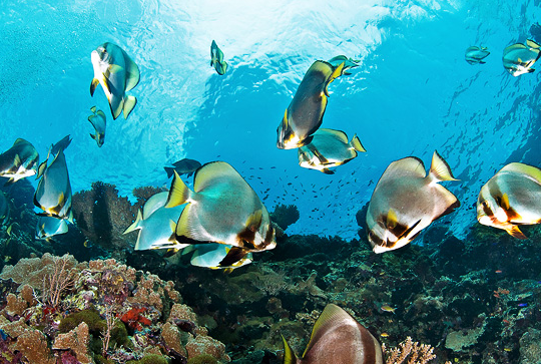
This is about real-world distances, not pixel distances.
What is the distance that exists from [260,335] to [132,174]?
3066 centimetres

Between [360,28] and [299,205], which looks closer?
[360,28]

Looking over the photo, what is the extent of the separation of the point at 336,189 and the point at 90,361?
34786 millimetres

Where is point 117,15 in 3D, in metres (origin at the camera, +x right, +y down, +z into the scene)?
(-9.99, -10.80, 21.53)

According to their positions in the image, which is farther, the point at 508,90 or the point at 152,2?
the point at 508,90

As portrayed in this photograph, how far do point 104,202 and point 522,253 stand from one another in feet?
45.3

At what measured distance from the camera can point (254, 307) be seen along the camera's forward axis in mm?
6919

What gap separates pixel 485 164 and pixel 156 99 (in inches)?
1245

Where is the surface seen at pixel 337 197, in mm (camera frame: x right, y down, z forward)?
(8052, 1918, 37769)

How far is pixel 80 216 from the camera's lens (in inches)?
352

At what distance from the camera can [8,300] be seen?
3.20 metres

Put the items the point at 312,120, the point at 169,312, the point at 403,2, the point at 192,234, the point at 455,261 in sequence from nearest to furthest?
the point at 192,234
the point at 312,120
the point at 169,312
the point at 455,261
the point at 403,2

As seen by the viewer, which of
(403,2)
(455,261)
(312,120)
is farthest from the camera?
(403,2)

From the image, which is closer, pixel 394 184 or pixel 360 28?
pixel 394 184

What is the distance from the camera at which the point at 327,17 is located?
800 inches

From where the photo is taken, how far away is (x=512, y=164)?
263 cm

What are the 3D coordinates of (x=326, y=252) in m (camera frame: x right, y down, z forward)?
(1.87, 2.39, 10.41)

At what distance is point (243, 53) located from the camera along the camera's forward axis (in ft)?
73.8

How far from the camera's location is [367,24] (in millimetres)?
20692

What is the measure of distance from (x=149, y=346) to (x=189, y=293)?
3.70m

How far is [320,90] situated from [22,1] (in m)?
26.4

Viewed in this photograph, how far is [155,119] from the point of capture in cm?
2792

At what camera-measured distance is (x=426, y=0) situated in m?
20.0
